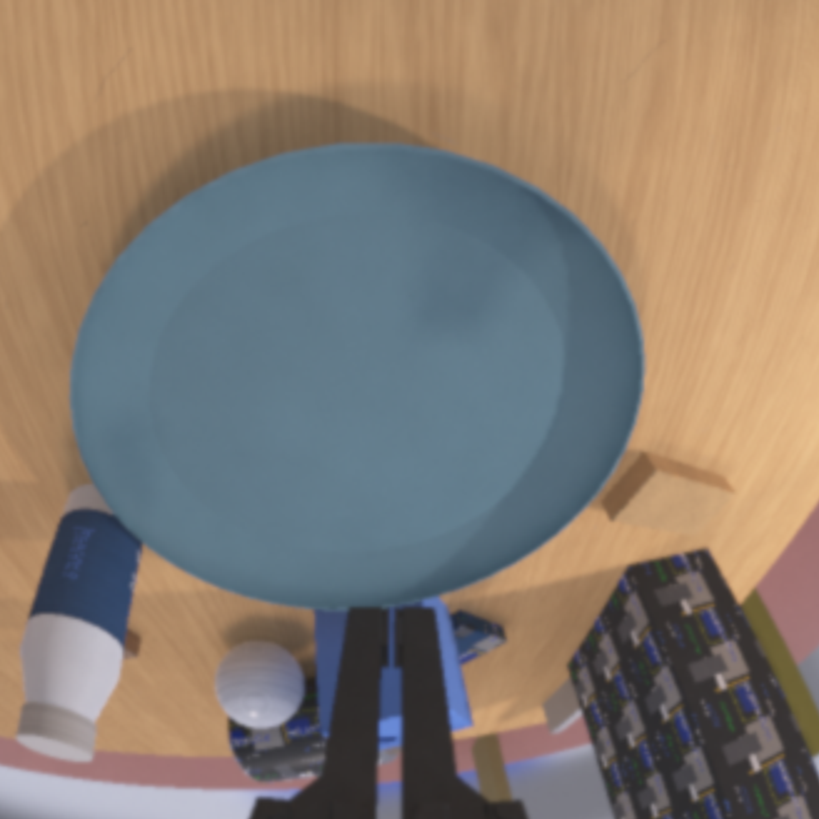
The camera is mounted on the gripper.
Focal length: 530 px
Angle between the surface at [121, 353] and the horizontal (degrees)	27 deg
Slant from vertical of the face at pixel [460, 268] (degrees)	90 deg
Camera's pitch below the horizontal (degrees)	51 deg
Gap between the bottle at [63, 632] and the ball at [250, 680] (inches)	4 inches
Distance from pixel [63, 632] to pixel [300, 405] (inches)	5 inches
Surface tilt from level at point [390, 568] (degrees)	27 deg
